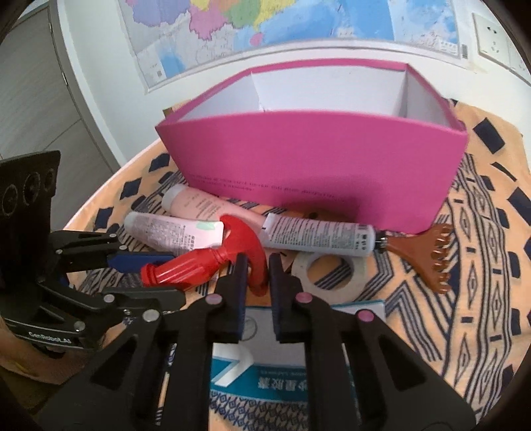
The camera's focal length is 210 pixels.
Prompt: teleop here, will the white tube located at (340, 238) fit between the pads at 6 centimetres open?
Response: yes

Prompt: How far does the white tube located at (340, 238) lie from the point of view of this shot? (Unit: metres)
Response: Close to 0.135 metres.

